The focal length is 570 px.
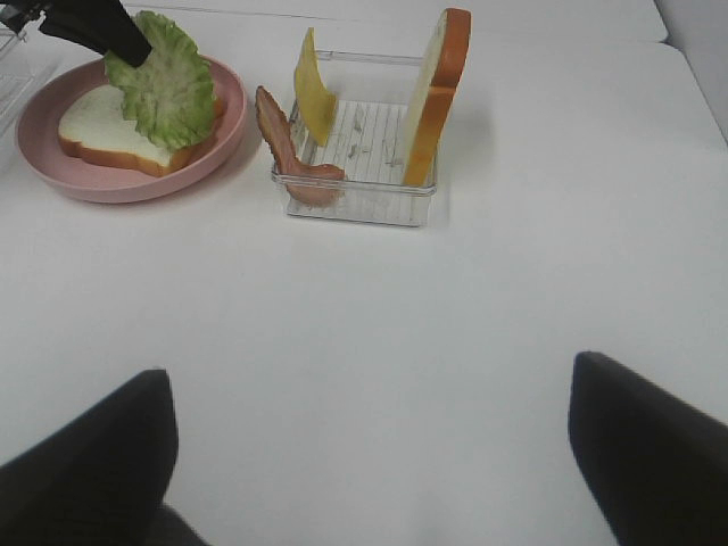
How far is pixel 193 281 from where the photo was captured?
440 mm

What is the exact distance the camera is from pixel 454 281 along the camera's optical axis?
0.441m

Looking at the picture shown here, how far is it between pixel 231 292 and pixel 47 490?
363mm

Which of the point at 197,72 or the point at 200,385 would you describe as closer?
the point at 200,385

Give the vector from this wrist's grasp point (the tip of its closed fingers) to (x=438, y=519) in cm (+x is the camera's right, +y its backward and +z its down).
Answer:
(4.2, -20.8, 12.2)

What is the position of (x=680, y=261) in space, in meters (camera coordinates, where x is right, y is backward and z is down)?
(0.252, -0.456, 0.007)

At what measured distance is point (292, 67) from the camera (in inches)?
24.85

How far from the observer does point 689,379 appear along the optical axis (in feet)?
1.275

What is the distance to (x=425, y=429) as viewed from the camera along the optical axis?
14.30 inches

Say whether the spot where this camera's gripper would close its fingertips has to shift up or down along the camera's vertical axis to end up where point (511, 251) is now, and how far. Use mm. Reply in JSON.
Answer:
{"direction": "up", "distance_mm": 32}

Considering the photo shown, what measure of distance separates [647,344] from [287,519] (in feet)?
0.891

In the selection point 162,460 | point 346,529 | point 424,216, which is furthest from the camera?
point 424,216

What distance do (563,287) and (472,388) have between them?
11.7 cm

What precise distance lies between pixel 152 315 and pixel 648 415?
38.4 centimetres

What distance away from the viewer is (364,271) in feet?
1.468

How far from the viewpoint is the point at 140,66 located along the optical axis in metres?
0.472

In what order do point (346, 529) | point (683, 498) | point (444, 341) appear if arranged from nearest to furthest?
point (683, 498)
point (346, 529)
point (444, 341)

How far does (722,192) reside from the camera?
0.507 metres

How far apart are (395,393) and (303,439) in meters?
0.067

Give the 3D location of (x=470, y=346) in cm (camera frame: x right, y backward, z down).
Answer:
(7.5, -40.3, 6.7)

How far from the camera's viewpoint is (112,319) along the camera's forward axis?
1.367 ft

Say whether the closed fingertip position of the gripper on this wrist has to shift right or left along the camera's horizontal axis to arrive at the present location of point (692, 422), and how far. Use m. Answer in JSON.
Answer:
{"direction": "right", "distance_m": 0.050}

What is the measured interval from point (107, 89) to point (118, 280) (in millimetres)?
223

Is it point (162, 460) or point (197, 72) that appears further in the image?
point (197, 72)

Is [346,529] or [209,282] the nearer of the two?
[346,529]

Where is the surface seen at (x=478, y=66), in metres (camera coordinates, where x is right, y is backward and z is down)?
(0.127, -0.634, -0.206)

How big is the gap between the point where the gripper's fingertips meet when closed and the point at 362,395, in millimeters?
265
